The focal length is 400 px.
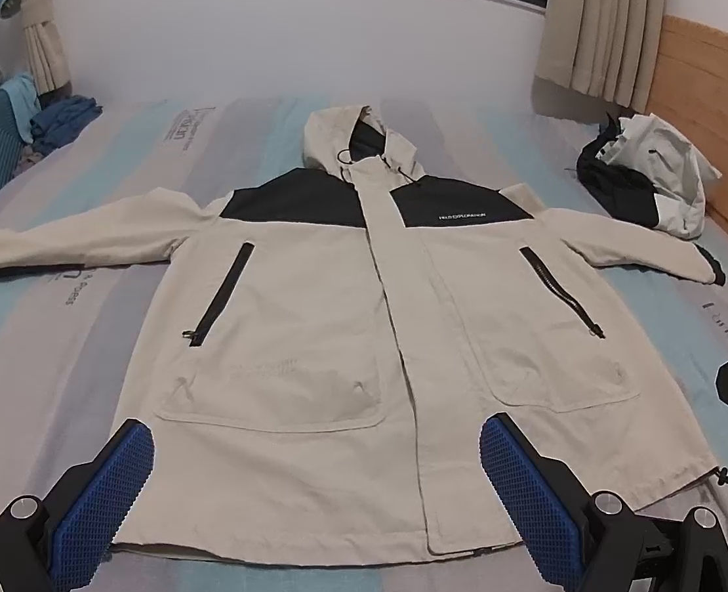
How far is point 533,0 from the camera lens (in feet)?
3.393

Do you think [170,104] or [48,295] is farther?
[170,104]

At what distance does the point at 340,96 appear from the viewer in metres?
1.149

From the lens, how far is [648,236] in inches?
26.16

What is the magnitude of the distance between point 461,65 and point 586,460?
122.7 cm

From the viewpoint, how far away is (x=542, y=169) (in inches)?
36.30

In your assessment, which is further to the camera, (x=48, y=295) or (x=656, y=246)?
(x=656, y=246)

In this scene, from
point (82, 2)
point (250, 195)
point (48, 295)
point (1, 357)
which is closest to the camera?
point (1, 357)

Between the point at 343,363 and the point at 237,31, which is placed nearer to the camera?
the point at 343,363

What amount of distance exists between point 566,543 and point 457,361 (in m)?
0.311

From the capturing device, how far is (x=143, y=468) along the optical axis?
9.4cm

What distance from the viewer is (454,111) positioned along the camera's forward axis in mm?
1124

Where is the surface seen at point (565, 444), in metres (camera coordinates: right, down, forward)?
(0.184, 0.129, 0.316)

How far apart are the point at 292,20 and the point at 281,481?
3.984 ft

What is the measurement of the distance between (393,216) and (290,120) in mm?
560

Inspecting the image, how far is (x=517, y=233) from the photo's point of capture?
579 mm

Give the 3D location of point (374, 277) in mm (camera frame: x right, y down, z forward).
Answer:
(12, -21, 476)

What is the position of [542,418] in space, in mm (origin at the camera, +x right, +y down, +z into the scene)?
(164, 107, 330)

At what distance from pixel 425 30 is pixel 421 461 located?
1233mm

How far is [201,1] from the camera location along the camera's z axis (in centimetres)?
90.3

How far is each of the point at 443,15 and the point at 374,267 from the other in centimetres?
102.9

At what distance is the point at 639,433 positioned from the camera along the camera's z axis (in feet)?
1.062

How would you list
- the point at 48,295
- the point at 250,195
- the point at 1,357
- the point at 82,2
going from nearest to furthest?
the point at 1,357, the point at 48,295, the point at 250,195, the point at 82,2
